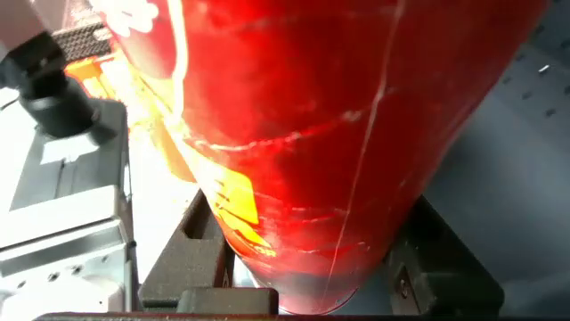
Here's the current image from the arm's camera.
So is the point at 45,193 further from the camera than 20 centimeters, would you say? Yes
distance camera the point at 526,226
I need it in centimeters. Approx. 21.6 centimeters
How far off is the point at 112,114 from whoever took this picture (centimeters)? Approx. 47.2 centimeters
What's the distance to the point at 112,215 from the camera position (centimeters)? Approx. 36.8 centimeters
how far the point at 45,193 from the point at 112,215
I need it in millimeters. Approx. 104 millimeters
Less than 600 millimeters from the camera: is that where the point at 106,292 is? Yes
